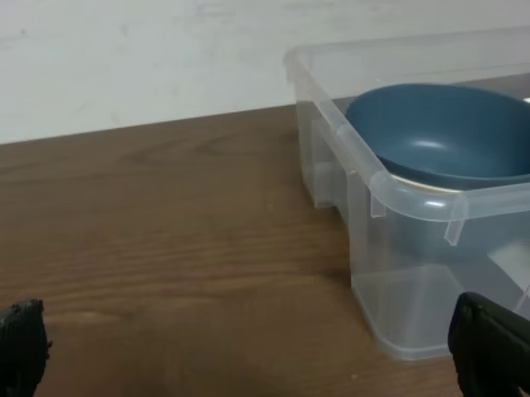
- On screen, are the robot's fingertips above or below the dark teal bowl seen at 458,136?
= below
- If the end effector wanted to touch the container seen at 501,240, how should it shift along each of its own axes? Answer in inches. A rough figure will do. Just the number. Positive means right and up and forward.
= 5, -2, 4
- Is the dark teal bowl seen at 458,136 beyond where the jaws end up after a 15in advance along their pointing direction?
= no
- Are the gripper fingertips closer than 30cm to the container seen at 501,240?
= yes
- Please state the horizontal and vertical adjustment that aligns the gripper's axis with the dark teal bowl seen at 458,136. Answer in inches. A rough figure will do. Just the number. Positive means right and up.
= 8, -3
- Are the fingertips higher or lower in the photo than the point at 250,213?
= lower
